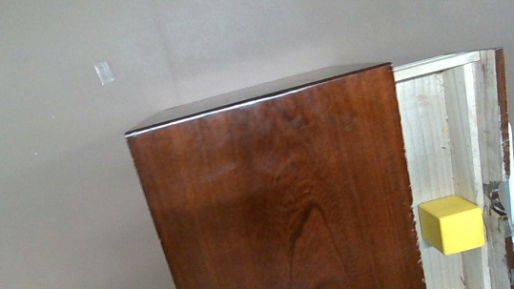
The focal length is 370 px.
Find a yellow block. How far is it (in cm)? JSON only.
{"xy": [449, 219], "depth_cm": 42.1}
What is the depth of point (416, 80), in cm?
42.6
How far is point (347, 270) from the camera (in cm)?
38.4
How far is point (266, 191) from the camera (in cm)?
36.2
